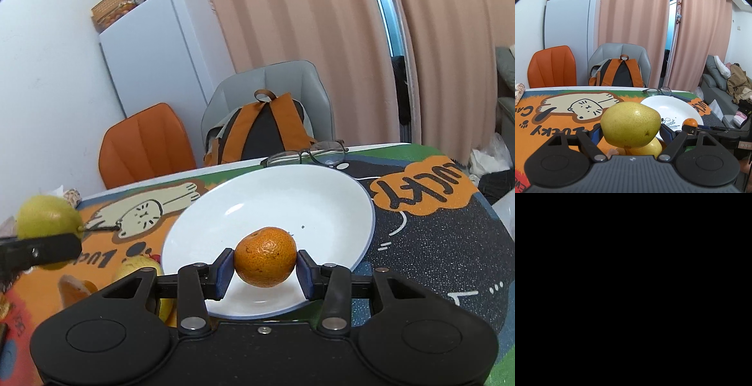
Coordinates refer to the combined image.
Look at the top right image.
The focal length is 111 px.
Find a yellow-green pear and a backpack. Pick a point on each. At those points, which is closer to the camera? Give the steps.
Yellow-green pear: at (630, 124), depth ≈ 10.9 cm
Backpack: at (619, 71), depth ≈ 69.6 cm
Comparison: 10.9 < 69.6
Closer: yellow-green pear
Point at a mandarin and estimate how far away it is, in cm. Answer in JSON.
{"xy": [690, 122], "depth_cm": 23.3}
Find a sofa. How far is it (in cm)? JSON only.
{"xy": [722, 89], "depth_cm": 144.9}
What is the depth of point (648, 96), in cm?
44.4
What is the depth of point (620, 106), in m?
0.12
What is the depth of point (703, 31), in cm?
126.8
